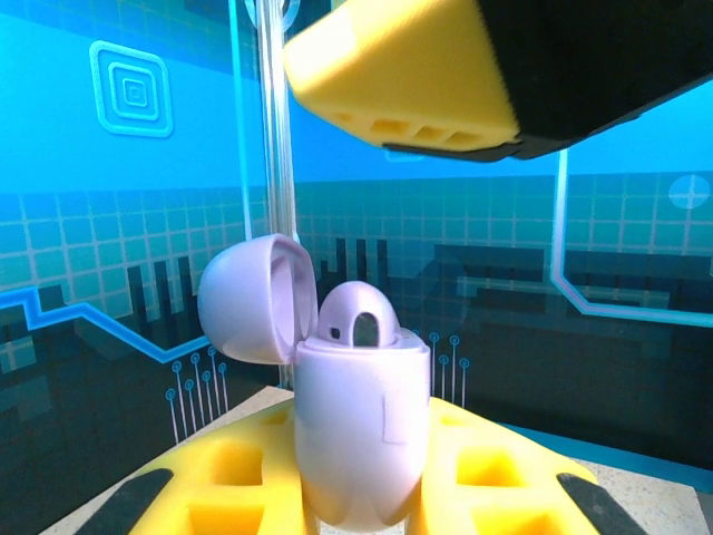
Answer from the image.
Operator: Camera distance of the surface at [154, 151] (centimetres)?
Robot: 62.5
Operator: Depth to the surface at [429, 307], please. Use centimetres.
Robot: 75.9
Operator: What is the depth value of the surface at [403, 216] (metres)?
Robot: 0.751
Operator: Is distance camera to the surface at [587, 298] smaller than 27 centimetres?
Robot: No.
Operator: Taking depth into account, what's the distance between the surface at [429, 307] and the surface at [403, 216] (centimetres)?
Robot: 16.3
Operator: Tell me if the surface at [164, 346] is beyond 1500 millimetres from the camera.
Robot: No.
